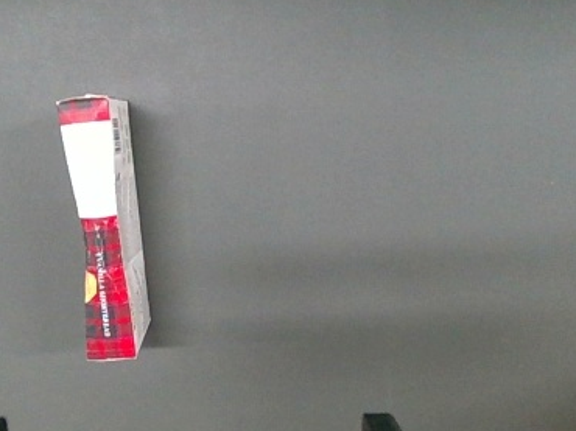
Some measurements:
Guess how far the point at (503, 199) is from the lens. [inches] I'd estimate 21.6 inches.
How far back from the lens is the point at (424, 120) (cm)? The camera is 52.9 centimeters from the point at (424, 120).
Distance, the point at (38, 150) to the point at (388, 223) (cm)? I'd say 31.1 centimeters.
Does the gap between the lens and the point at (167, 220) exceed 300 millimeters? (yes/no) yes
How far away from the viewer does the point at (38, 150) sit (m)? That's 0.499 meters.
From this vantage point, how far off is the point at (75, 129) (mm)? 428 millimeters, roughly.
